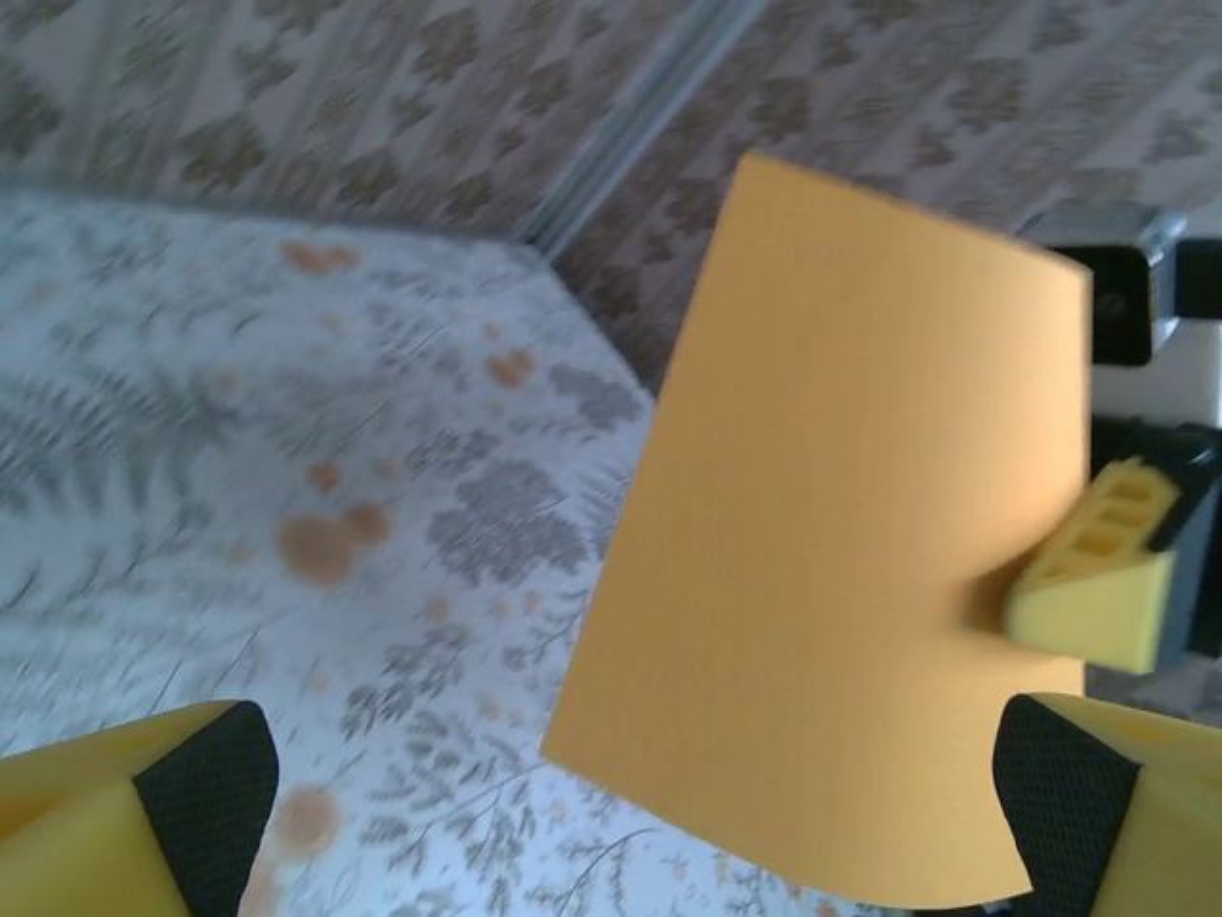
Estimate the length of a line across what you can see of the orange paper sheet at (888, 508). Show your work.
Physical span: about 18.1 cm
Edges: (768, 868), (981, 232)
Span in the image = sqrt((981 - 768)^2 + (868 - 232)^2) = 671 px
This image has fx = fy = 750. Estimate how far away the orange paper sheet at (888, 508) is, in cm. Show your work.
Depth = focal length * physical span / span in the image = 750 * 18.1 / 671 = 20.2 cm
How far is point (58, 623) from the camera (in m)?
0.303
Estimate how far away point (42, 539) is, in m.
0.319
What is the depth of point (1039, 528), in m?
0.192
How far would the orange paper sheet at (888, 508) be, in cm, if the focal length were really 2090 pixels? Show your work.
Depth = focal length * physical span / span in the image = 2090 * 18.1 / 671 = 56.4 cm
